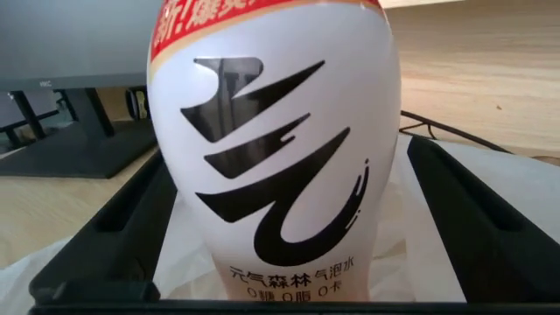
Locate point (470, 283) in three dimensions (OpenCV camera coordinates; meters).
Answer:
(0.053, 0.035, 0.079)

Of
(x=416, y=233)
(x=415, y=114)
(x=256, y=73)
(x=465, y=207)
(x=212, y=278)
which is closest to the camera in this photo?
(x=256, y=73)

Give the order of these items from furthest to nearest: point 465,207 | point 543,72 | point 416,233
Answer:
1. point 543,72
2. point 416,233
3. point 465,207

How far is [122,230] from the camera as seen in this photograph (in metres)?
0.073

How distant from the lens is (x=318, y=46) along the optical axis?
0.054 metres

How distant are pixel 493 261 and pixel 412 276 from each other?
0.098 m

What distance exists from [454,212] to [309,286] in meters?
0.050

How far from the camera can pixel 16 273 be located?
0.232 metres

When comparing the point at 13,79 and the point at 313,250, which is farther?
the point at 13,79

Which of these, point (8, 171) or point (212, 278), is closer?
point (212, 278)

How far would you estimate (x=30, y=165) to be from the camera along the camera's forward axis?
0.403 meters

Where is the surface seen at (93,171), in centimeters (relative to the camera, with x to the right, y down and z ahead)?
(-24.4, 1.8, 36.9)

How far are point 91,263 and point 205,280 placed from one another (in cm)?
13.6

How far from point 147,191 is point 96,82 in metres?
0.374

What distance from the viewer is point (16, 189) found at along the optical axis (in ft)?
1.186

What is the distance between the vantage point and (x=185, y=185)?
0.071 meters

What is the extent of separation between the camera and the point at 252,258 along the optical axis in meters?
0.073

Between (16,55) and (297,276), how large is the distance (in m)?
0.532

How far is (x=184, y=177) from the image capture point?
2.73 inches

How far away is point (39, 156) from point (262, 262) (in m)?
0.511

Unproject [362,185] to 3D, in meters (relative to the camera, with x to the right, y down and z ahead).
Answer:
(0.019, 0.006, 0.067)

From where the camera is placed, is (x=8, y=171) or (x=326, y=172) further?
(x=8, y=171)

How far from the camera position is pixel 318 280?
75 millimetres
